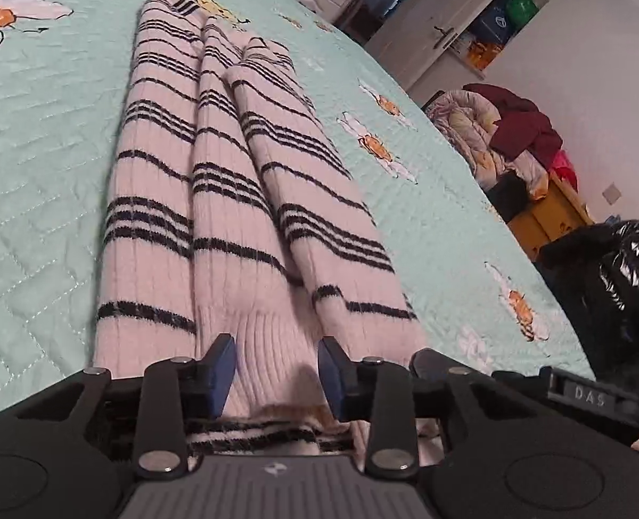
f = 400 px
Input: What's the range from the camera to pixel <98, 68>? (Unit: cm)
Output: 23.7 centimetres
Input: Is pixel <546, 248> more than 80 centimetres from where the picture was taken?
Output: yes
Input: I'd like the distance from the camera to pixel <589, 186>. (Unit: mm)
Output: 1674 millimetres
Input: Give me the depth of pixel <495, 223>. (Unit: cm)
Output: 84.2 centimetres
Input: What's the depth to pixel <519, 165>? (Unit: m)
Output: 1.411 metres
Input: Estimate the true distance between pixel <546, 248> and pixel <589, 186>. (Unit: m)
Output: 0.765 metres
